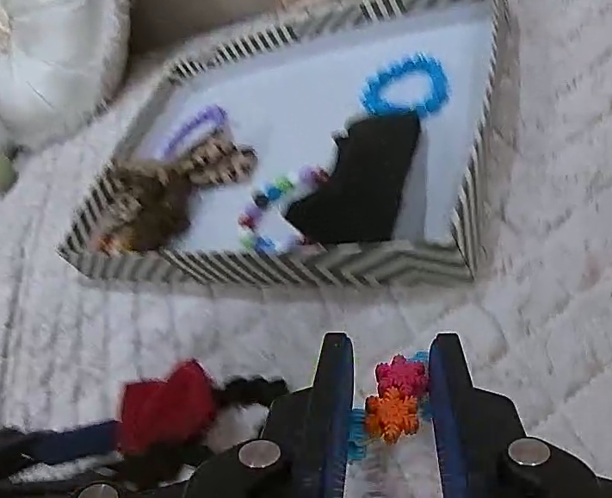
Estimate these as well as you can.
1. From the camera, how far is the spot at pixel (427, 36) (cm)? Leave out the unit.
36
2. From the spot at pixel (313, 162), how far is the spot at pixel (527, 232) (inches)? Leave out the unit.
6
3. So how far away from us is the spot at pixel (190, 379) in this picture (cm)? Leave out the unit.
26
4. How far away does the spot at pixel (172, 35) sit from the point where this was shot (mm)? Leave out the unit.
724
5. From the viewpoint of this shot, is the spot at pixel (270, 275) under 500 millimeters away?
Yes.
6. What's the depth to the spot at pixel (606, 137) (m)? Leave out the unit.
0.24
